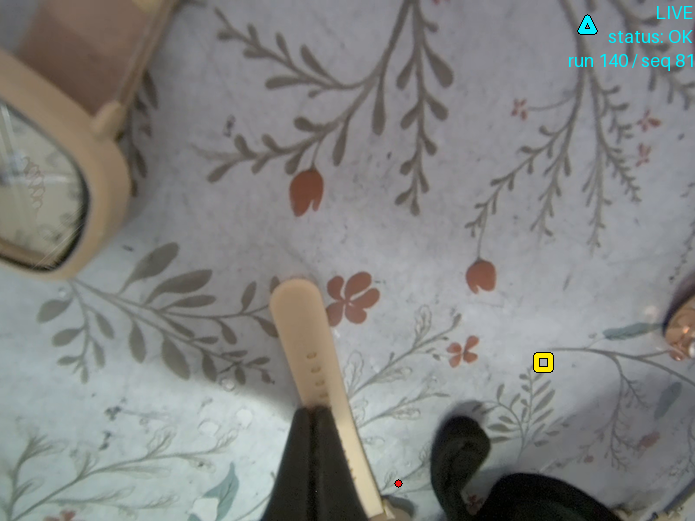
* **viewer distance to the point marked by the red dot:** 123 mm.
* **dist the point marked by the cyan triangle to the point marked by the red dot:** 147 mm.
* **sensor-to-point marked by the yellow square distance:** 111 mm.
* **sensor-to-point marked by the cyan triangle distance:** 67 mm.
